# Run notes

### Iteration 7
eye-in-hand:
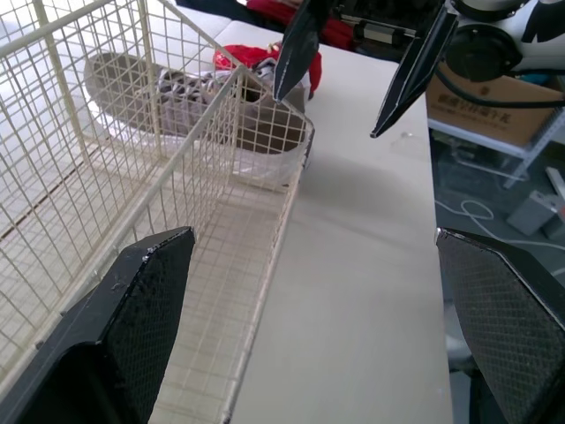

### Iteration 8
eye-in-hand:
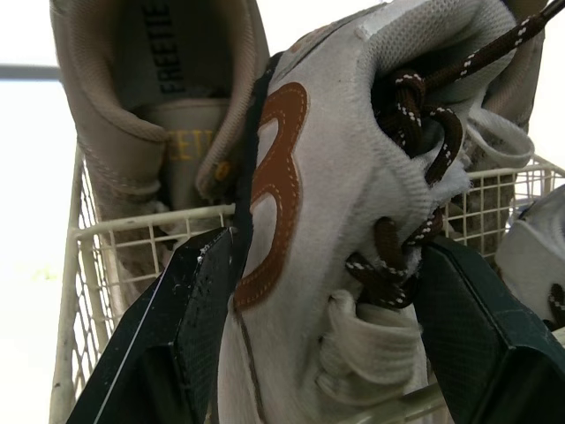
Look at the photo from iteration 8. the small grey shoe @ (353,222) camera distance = 7.6 cm
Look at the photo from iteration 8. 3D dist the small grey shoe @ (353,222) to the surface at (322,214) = 0.8 cm
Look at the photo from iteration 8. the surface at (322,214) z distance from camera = 8.1 cm
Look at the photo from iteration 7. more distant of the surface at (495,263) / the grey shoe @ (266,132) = the grey shoe @ (266,132)
